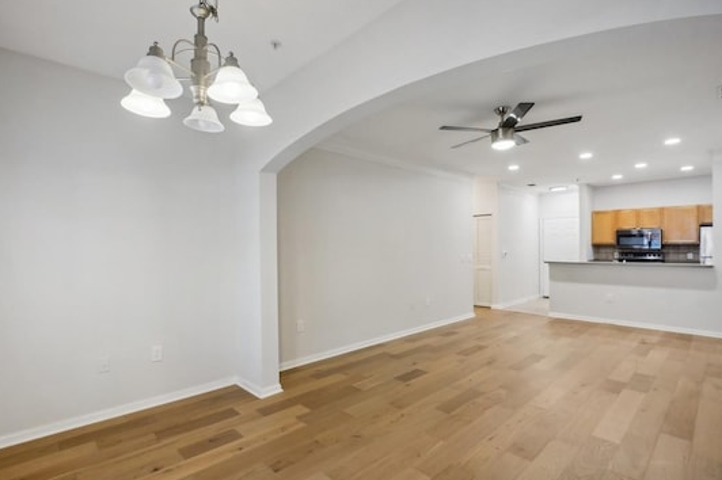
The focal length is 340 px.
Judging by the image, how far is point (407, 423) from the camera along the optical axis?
104 inches

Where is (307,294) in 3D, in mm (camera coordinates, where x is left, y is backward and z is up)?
(650, -3976, -652)

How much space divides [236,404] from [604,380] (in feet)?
11.8

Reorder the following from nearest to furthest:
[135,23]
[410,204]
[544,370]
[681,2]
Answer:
[681,2]
[135,23]
[544,370]
[410,204]

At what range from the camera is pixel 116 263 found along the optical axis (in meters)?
2.67

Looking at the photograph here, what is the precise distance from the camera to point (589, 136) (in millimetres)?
4518

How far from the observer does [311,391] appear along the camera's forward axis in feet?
10.5

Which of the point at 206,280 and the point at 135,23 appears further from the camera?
the point at 206,280

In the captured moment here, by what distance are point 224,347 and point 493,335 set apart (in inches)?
153

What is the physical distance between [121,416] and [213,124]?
255 centimetres

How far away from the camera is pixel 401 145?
4.65 metres

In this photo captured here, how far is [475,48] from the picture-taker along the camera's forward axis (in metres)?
1.76

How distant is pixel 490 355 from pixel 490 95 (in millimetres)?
2976

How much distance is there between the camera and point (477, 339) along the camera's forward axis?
5.02m

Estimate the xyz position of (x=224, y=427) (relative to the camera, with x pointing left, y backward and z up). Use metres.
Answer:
(1.06, -2.53, -1.45)

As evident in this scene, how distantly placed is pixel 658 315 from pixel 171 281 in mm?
7064

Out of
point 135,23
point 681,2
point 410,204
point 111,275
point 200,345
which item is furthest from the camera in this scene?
point 410,204

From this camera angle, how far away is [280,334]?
3722 mm

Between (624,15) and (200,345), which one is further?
(200,345)

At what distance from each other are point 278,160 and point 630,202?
8.26m

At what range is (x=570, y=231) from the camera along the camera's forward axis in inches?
344

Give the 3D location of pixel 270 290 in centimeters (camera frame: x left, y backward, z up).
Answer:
(87, -316, -48)

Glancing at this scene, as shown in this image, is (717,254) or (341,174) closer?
(341,174)
